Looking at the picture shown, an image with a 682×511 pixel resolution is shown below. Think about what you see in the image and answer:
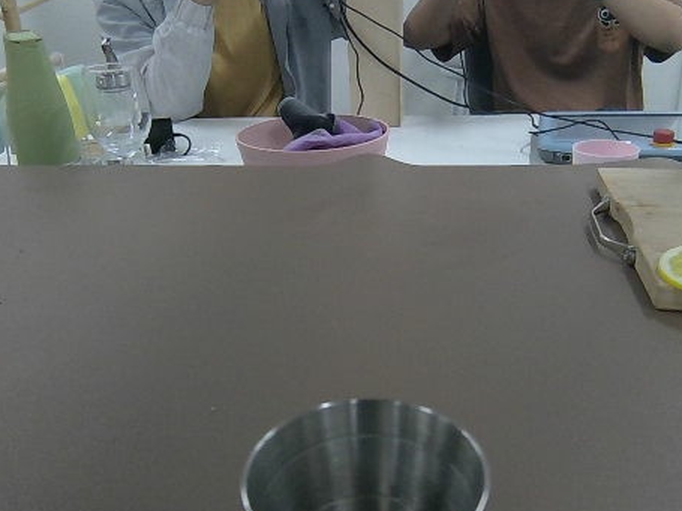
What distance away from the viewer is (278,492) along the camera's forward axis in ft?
0.48

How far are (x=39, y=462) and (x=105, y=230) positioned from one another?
0.30 meters

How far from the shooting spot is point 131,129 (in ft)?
2.88

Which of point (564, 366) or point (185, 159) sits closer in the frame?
point (564, 366)

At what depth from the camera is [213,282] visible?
485 millimetres

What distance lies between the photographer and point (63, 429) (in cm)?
34.1

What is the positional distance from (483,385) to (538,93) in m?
1.41

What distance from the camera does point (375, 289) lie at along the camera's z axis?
463 mm

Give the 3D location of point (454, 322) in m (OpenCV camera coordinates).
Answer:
(0.069, 0.041, 0.418)

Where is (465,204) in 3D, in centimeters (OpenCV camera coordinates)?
(10.8, -4.4, 60.5)

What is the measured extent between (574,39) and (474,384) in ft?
4.67

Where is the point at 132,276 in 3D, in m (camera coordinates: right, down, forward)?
(-0.149, 0.015, 0.501)

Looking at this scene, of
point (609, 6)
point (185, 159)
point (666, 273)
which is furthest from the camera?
point (609, 6)

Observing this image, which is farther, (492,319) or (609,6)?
(609,6)

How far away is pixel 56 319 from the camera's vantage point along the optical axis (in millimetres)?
447

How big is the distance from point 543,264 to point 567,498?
0.754 feet

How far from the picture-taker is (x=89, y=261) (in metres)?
0.53

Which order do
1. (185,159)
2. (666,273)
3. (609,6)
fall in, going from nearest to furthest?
(666,273), (185,159), (609,6)

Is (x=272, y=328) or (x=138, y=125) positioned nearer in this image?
(x=272, y=328)

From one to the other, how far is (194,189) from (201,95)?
82.2 centimetres

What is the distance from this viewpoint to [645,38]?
1.51 meters

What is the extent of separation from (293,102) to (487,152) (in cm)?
36.6

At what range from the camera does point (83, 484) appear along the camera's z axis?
0.995 ft
